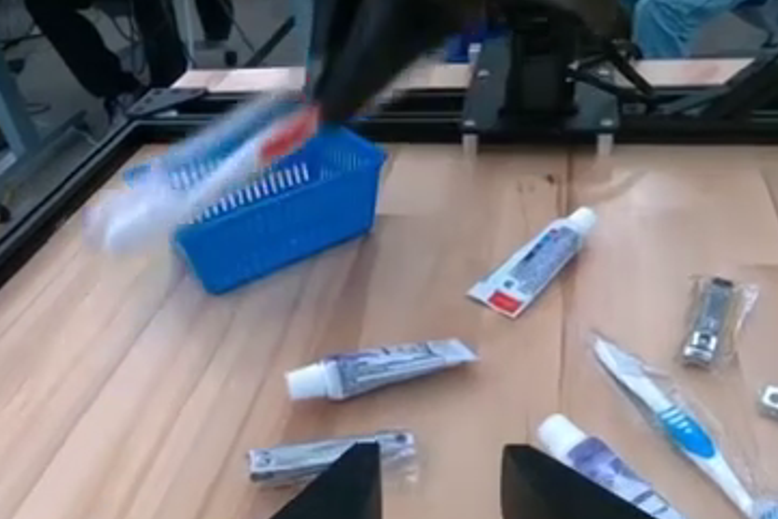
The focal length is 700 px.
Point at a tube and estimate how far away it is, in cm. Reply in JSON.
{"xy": [343, 375], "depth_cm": 36.6}
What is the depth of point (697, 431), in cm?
32.9
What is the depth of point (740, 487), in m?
0.31
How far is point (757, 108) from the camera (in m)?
0.54
